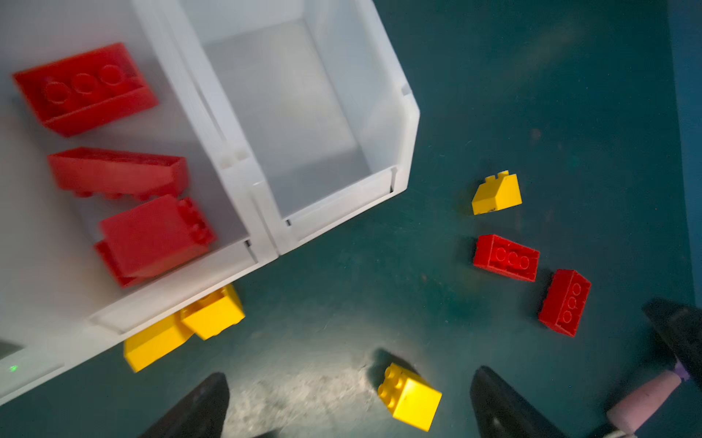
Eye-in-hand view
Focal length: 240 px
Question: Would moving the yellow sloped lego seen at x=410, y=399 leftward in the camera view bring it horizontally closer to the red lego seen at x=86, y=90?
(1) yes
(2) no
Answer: 1

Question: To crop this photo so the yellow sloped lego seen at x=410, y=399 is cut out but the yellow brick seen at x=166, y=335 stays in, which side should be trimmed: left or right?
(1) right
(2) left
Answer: 1

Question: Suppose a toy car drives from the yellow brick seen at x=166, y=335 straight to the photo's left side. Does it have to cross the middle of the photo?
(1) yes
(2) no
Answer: 2

